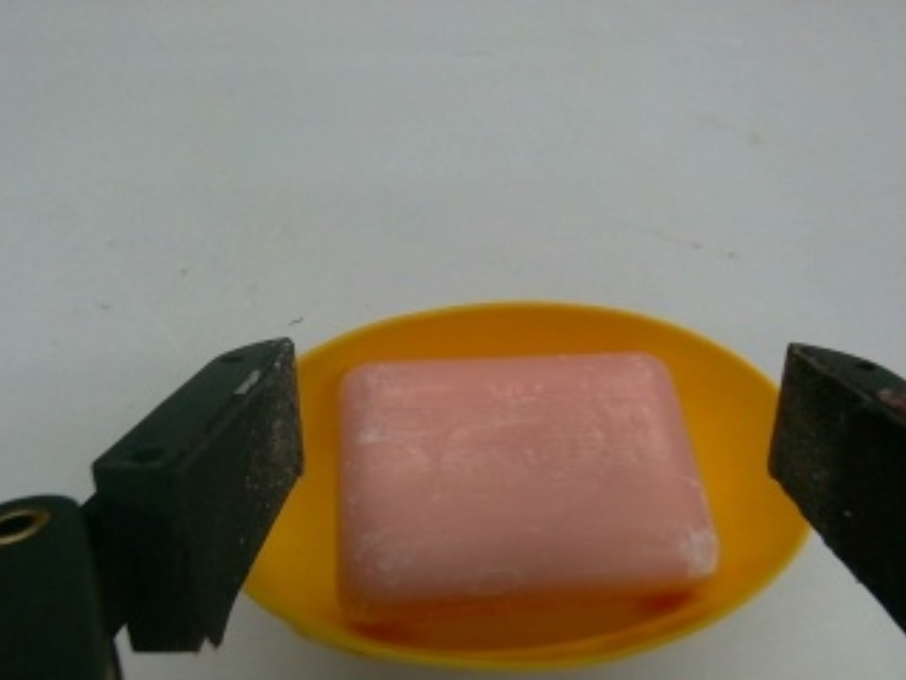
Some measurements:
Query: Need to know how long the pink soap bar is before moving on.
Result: 2.9 inches.
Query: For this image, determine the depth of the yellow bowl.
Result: 5.8 inches.
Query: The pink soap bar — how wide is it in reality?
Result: 2.0 inches.
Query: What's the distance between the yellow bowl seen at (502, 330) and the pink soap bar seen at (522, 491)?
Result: 1.6 inches.
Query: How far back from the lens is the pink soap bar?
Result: 4.8 inches.
